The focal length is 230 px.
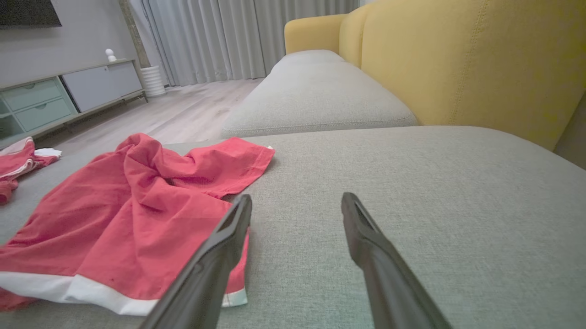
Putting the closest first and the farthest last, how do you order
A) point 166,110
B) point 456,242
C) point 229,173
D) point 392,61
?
point 456,242
point 229,173
point 392,61
point 166,110

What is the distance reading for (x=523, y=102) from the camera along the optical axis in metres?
0.47

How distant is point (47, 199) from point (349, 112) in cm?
57.9

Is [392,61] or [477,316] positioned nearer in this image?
[477,316]

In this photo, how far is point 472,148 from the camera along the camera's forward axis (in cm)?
32.1

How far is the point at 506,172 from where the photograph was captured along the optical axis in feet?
0.86

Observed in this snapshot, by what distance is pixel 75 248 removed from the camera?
0.19 m

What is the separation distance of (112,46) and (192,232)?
3559 mm

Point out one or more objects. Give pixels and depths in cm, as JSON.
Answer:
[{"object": "yellow backrest", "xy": [458, 59], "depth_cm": 47.3}, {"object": "garment", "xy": [127, 214], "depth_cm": 21.2}]

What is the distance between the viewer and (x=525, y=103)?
1.530 ft

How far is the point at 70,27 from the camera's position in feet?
6.85

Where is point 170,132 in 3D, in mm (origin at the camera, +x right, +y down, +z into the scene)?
(-925, -378, 1691)

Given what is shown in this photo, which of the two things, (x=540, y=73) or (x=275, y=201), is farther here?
(x=540, y=73)

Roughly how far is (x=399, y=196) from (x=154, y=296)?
0.780 ft

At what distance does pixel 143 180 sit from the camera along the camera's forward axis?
0.740 ft

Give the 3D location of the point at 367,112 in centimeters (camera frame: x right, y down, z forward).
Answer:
(19.3, -18.3, 58.5)

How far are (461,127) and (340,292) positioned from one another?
16.72 inches

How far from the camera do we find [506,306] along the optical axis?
0.14 metres
